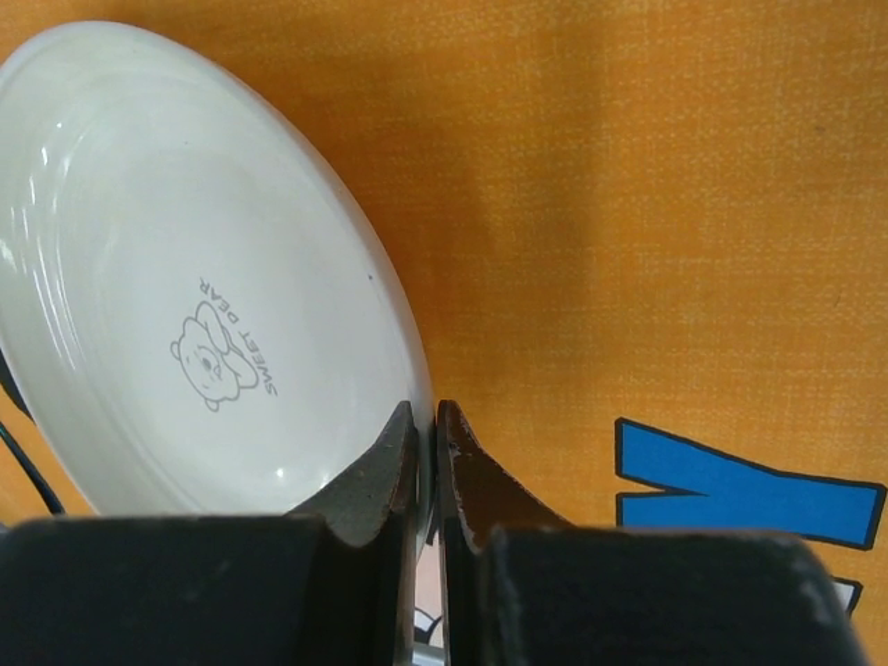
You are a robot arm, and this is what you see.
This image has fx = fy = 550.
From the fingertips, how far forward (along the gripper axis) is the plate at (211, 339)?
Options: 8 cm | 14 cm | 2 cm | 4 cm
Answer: 4 cm
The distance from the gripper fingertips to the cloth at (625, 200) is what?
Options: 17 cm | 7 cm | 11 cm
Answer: 7 cm
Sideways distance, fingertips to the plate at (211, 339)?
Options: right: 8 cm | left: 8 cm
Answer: left: 8 cm
